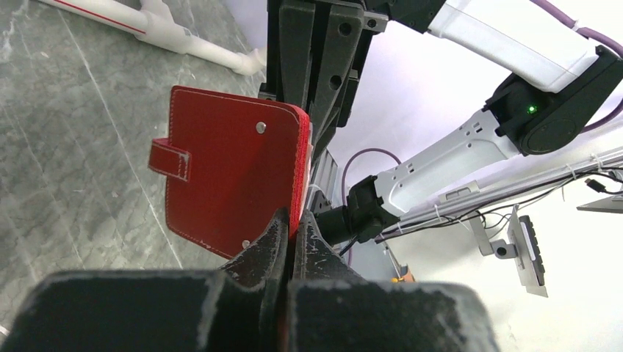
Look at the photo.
is point (289,130) nearer to camera compared to point (109,194)
Reply YES or NO. YES.
How much distance lies between point (48,149) and point (477,258), point to point? Tell me briefly. Point (477,258) lies at a distance from point (48,149) of about 119.8 cm.
Give me the range from the camera to point (244,304). Tell me briefly. The camera sees point (244,304) at a depth of 4.4 cm.
need distance point (37,122) to point (109,194)
Tell me briefly. Between point (37,122) and point (109,194), the distance is 7.4 cm.
how far point (289,130) from point (244,304)
Tell me briefly. The distance separating point (289,130) and point (244,304) is roughly 9.9 cm.
Which object, point (48,149) or point (455,146), has more distance to the camera? Tell me briefly. Between point (455,146) and point (48,149), the one that lies farther from the camera is point (455,146).
From the camera, how far is point (37,122)? Tell me briefly. Relative to the camera, point (37,122) sits at a depth of 24.1 cm.
How far away from the viewer does point (477,258) sit? Tell me briefly. From where the picture was taken, point (477,258) is about 109.6 cm away.
